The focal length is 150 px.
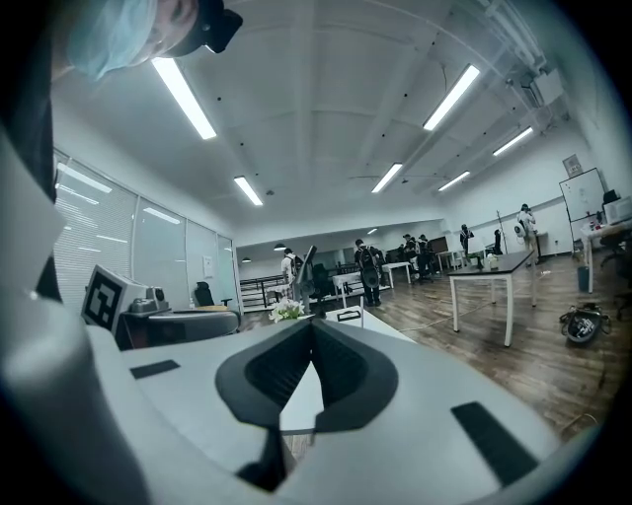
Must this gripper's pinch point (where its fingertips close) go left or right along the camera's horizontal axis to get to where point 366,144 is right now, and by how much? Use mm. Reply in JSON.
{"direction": "right", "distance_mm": 1158}

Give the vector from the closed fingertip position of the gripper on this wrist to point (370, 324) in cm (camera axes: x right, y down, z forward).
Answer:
(29.5, 35.1, 61.0)

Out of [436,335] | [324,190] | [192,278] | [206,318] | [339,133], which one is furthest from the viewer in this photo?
[324,190]

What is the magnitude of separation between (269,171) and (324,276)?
3046 millimetres

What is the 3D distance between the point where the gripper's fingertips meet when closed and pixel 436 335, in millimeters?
2192

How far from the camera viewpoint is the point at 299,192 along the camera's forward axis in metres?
4.661

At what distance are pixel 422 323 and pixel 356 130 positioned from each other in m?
3.719

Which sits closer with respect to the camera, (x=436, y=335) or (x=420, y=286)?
(x=436, y=335)

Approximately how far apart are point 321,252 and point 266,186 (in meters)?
2.861

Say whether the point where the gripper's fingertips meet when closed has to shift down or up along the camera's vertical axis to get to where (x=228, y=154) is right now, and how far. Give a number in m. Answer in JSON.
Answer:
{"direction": "up", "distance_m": 2.023}

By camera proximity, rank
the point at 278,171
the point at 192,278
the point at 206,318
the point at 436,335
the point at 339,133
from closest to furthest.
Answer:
1. the point at 206,318
2. the point at 436,335
3. the point at 192,278
4. the point at 339,133
5. the point at 278,171

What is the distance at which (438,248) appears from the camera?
435.1cm

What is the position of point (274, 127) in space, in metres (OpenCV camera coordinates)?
(-0.793, -2.267, 2.249)

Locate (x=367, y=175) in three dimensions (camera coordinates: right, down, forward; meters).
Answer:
(1.556, -2.269, 4.115)

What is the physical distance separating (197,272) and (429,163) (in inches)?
247.19

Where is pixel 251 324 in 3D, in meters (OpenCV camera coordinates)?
(-1.490, 1.727, 3.012)

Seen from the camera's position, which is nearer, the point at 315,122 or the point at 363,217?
the point at 315,122

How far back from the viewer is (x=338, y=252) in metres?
5.397

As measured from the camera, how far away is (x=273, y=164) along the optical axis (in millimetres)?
3233

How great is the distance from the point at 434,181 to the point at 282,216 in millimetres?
5357

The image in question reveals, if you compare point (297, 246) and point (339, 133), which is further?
point (297, 246)

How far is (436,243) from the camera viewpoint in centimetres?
439.2

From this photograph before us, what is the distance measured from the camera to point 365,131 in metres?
2.565

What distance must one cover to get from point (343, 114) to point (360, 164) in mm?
1635

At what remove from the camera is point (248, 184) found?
257.9 cm

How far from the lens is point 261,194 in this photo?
429.5cm

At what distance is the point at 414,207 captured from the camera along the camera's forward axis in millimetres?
4807
